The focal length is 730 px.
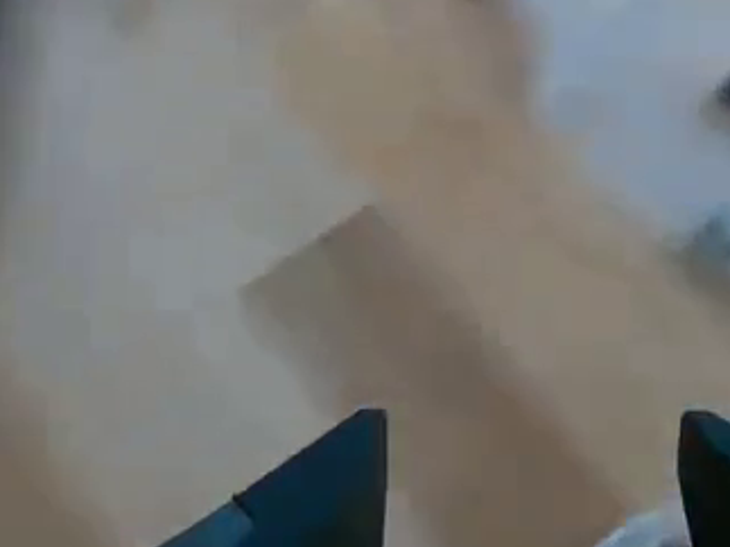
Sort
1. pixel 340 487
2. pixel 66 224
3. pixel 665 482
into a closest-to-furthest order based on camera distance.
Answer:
pixel 340 487 → pixel 665 482 → pixel 66 224

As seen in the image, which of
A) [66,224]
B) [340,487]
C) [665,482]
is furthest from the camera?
[66,224]

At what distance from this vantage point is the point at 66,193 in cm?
21.8

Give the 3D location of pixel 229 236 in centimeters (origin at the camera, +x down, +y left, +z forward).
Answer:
(-1.0, 3.6, 21.1)

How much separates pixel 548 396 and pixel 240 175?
0.349 feet

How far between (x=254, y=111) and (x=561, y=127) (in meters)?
0.09

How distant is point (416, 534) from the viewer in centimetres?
17.7

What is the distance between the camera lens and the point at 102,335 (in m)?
0.20

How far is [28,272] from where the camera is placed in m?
0.21

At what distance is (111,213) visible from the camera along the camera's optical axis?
21.5cm

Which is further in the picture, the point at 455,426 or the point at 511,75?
the point at 511,75

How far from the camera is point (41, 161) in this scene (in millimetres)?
223

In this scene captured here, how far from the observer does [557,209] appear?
0.21 m

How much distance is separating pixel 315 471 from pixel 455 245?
131mm

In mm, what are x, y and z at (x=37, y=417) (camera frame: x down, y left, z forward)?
(36, 80, 194)

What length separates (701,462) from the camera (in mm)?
89

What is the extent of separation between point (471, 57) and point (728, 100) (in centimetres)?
8.4

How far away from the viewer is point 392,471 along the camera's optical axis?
183mm

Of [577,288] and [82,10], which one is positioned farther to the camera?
[82,10]

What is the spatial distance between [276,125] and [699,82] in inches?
5.25

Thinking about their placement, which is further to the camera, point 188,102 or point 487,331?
point 188,102

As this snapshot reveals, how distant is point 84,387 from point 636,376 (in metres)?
0.14

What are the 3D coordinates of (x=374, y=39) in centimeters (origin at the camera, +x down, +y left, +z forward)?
(-7.3, -0.4, 23.6)
